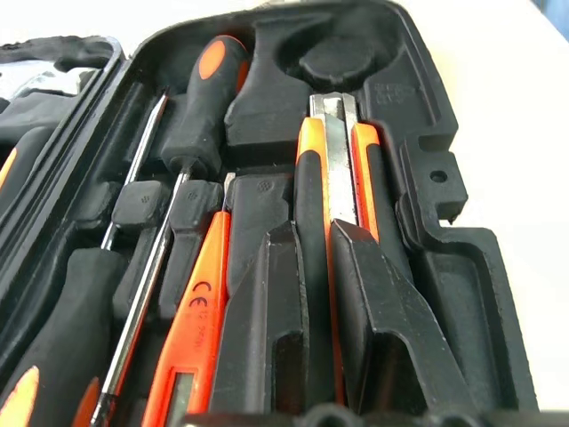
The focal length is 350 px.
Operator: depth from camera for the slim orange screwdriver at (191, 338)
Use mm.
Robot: The depth is 91 millimeters.
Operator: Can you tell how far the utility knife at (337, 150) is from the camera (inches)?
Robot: Around 4.8 inches.
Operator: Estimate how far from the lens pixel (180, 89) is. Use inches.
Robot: I'd estimate 7.0 inches.
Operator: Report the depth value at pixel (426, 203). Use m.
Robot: Pixel (426, 203) sits about 0.097 meters away.
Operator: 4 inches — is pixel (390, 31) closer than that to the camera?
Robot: Nope.
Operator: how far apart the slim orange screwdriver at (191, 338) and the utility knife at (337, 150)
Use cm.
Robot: About 7.6 centimeters, straight-line.
